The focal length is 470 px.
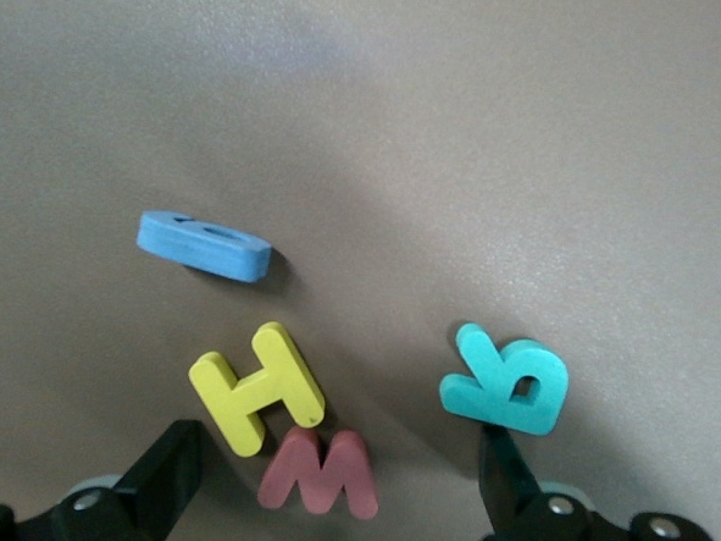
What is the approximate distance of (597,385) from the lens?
5.43 inches

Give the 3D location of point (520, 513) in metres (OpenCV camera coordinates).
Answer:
(0.038, 0.057, 0.110)

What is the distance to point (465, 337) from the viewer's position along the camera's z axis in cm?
12.9

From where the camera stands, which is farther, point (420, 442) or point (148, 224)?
point (420, 442)

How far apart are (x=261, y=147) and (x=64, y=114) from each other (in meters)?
0.053

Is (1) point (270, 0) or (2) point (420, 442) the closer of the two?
(1) point (270, 0)

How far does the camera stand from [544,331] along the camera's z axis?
13.5 centimetres

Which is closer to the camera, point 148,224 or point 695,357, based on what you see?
point 148,224

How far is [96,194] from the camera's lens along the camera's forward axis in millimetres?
130

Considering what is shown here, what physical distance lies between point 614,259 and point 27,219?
6.47 inches

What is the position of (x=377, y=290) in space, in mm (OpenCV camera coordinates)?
(5, 5, 134)

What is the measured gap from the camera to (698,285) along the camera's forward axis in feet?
0.435

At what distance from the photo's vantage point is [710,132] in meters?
0.126

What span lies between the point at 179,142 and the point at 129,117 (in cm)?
1.4

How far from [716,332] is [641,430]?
0.119 feet

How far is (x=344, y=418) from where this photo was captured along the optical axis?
0.141 m

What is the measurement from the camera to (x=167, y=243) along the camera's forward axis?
0.111 m

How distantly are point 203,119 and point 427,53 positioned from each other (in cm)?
6.2

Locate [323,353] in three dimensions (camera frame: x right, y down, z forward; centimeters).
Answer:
(-1.1, 2.4, 13.7)

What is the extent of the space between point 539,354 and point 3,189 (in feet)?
0.504

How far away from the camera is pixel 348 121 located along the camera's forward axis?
0.414 ft
